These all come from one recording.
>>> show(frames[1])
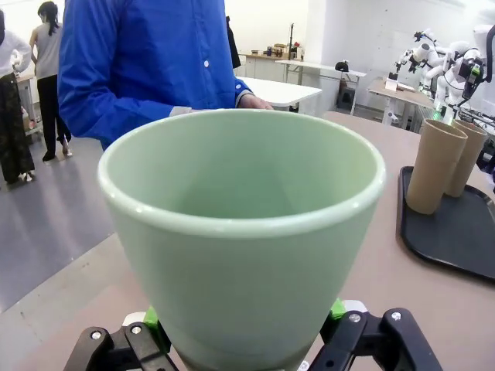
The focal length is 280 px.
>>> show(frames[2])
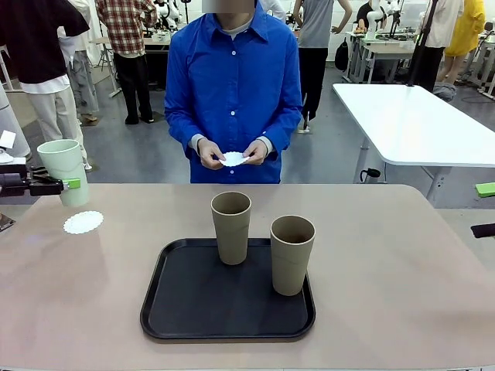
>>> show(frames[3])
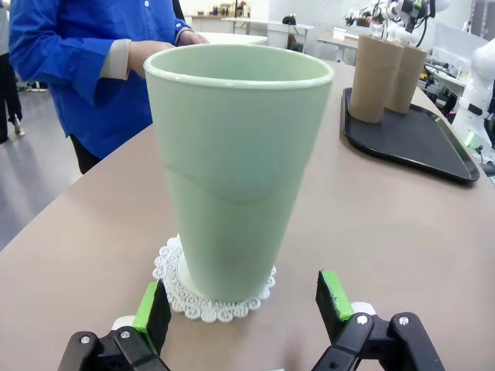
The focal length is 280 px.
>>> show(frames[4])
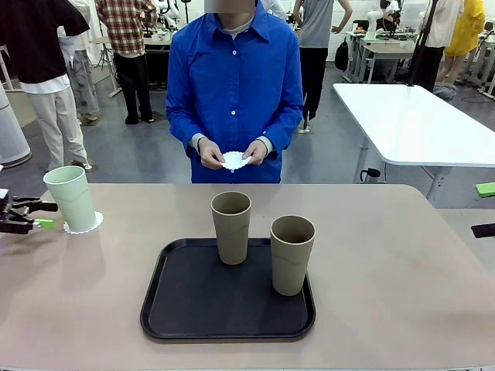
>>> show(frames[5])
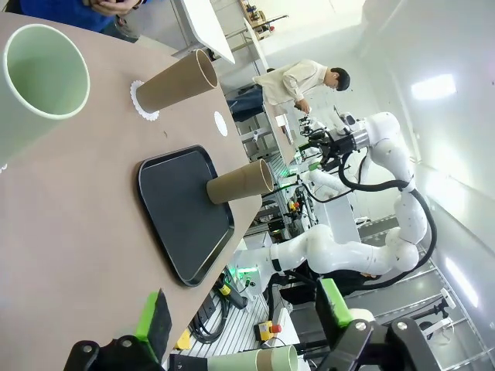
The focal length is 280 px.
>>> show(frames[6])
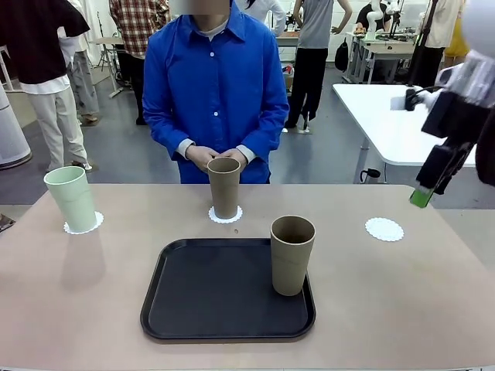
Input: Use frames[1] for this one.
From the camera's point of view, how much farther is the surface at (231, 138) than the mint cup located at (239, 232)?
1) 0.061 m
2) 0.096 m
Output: 1
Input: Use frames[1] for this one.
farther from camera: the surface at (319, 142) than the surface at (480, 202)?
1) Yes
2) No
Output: 2
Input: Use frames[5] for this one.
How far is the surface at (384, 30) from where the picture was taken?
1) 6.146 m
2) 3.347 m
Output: 2
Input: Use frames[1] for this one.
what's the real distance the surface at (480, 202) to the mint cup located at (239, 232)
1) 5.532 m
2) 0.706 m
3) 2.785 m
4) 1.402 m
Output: 2
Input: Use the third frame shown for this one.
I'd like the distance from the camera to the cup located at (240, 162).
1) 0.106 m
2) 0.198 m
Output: 1
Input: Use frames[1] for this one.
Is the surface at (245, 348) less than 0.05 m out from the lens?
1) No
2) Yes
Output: 1
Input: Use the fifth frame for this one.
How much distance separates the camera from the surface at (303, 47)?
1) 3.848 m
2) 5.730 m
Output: 1
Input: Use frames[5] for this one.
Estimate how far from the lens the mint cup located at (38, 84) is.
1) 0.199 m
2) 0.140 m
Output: 1
